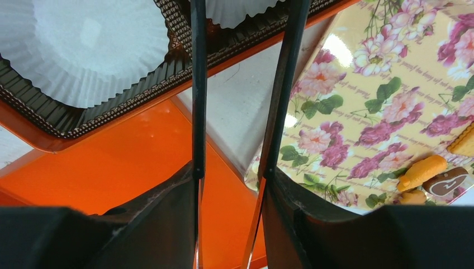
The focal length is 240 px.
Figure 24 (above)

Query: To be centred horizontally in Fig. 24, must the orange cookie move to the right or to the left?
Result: Left.
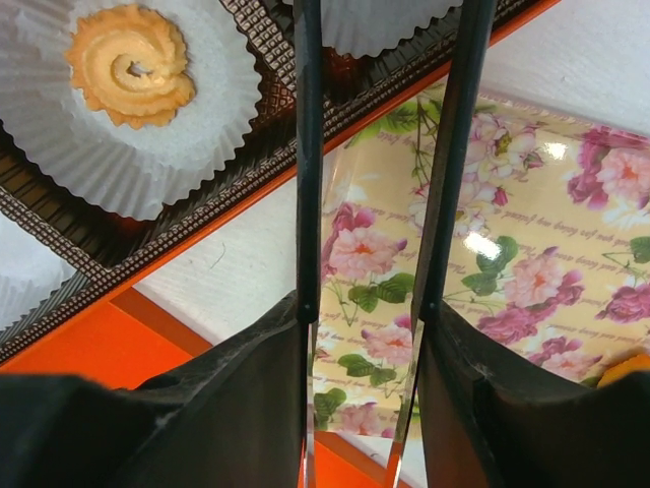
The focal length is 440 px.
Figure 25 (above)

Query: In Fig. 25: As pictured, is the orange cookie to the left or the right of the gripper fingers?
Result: Left.
